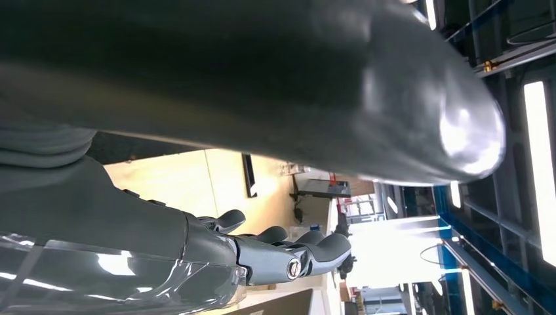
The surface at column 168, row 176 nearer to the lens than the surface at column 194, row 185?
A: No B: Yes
B: Yes
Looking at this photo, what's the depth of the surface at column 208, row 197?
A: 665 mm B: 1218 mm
A: 665 mm
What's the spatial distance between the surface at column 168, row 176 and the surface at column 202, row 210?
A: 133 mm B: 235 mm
A: 133 mm
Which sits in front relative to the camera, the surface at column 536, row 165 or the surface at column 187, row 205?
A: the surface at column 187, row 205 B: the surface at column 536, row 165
A: the surface at column 187, row 205
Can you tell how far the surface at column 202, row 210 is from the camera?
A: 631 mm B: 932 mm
A: 631 mm
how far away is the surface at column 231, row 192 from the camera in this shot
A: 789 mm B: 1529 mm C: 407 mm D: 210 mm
A: 789 mm
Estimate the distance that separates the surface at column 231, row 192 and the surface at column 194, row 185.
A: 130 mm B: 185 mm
B: 185 mm
